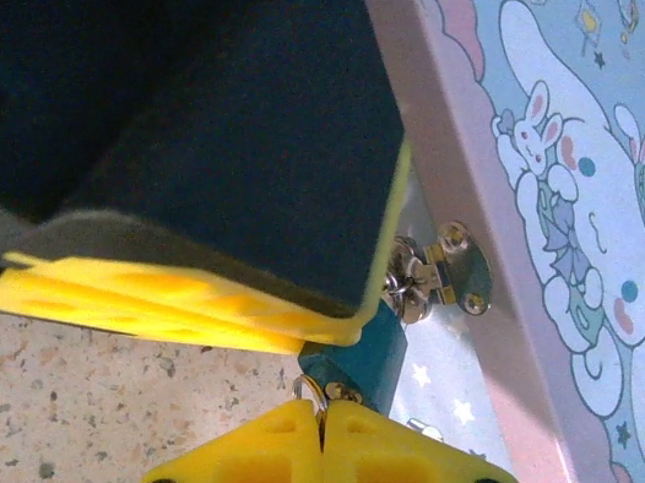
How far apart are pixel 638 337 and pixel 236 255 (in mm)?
123

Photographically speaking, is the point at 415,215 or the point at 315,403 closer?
the point at 315,403

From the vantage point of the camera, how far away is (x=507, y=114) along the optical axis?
0.375 ft

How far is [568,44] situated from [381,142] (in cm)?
9.9

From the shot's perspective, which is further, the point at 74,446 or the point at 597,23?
the point at 597,23

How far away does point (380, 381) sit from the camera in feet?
0.319

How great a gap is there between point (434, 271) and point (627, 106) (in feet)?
0.291

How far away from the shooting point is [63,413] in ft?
0.384

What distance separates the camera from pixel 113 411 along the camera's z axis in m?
0.123

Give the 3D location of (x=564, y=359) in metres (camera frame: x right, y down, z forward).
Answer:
(0.054, 0.026, 0.106)

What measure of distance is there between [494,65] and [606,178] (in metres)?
0.047

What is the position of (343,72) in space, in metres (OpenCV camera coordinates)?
(0.003, -0.022, 0.062)

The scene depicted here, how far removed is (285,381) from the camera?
0.150 m

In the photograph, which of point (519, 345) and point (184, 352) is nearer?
point (519, 345)

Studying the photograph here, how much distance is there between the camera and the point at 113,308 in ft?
0.206

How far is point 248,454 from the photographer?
2.81 inches

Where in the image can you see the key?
[315,392]

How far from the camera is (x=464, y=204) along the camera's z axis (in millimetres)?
107
